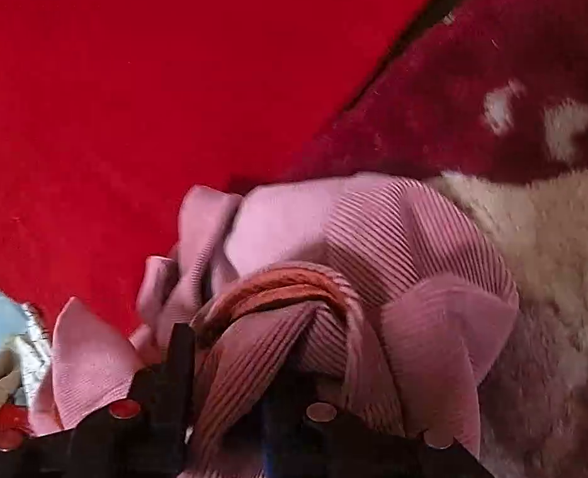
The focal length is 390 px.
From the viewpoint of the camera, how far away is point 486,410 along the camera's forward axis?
92 mm

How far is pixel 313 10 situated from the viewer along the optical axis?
16.8 cm

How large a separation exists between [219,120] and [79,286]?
379 mm

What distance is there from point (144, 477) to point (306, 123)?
0.625 feet

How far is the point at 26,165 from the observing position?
348mm

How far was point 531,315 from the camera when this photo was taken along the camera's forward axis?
0.293ft

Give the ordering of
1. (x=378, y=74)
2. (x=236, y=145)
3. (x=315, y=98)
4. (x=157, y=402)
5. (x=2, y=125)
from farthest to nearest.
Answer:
(x=2, y=125), (x=236, y=145), (x=315, y=98), (x=378, y=74), (x=157, y=402)

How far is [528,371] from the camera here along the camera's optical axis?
0.085 metres

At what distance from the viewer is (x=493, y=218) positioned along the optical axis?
0.352 ft

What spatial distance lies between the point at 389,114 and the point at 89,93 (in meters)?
0.231

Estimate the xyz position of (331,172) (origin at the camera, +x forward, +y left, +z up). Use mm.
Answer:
(186, -19, 32)

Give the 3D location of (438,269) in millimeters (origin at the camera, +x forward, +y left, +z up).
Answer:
(101, -40, -8)

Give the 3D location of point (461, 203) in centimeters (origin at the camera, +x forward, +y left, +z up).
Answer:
(11.9, -5.5, 1.1)

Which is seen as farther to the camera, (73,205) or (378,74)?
(73,205)

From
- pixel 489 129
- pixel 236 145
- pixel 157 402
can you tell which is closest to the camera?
pixel 157 402

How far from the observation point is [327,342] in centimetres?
9.7

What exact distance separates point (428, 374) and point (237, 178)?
200mm

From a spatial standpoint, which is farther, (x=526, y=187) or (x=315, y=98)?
(x=315, y=98)

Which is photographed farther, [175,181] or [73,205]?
[73,205]

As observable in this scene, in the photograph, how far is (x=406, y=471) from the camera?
6.8 cm

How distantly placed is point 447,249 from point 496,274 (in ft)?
0.052

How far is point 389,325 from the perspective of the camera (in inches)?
3.79

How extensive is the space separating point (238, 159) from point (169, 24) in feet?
0.323
